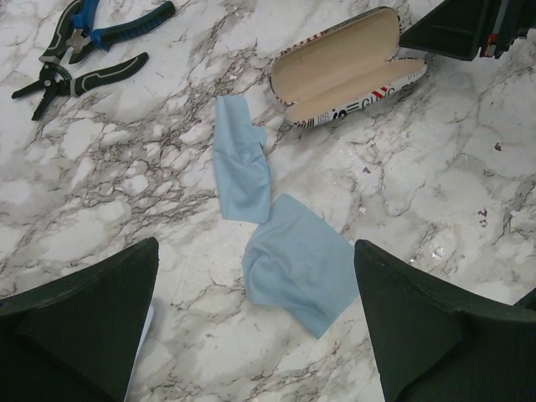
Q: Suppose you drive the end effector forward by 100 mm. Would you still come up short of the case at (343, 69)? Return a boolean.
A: True
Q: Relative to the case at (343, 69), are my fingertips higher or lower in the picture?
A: The fingertips are lower in the picture.
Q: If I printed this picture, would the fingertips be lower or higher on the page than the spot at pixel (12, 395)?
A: The fingertips are higher in the picture.
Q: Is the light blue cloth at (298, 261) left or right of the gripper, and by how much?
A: 37 mm to the right, approximately.
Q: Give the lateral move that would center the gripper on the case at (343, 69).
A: For the case at (343, 69): 91 mm to the right.
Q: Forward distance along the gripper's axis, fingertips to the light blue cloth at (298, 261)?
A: About 103 mm.
